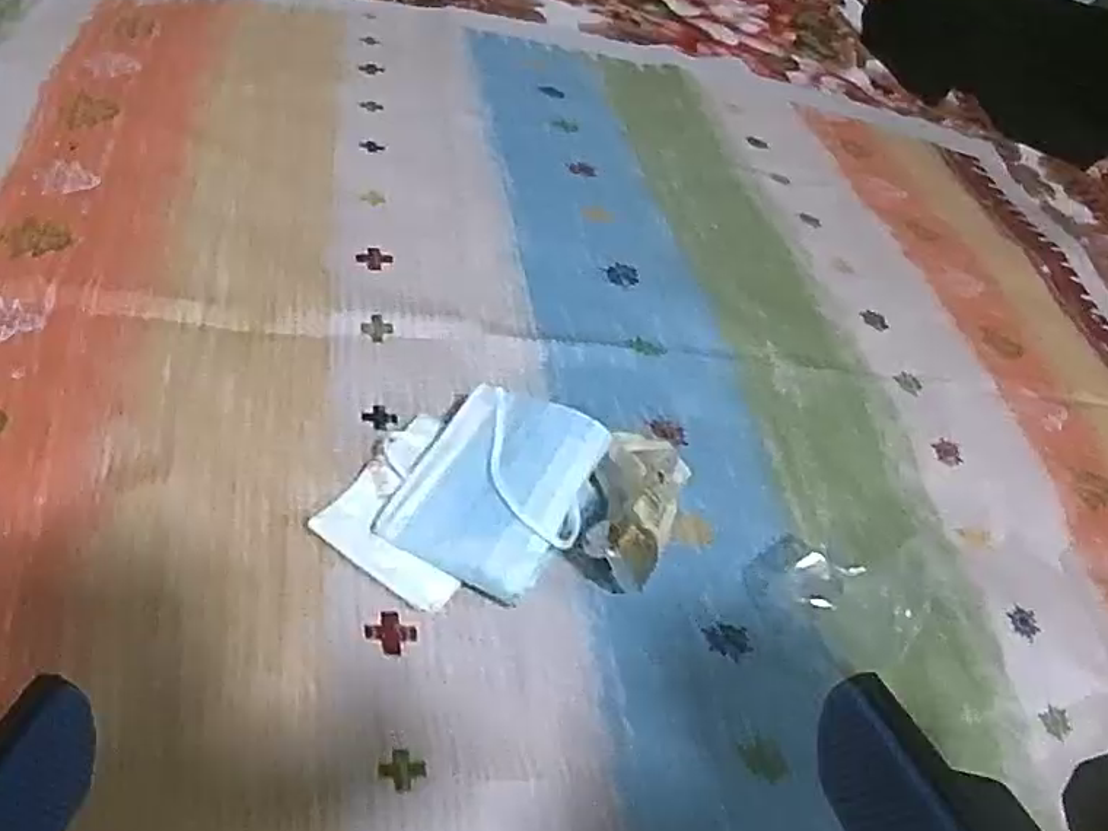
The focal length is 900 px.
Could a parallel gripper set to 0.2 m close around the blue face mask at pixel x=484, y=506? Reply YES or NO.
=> YES
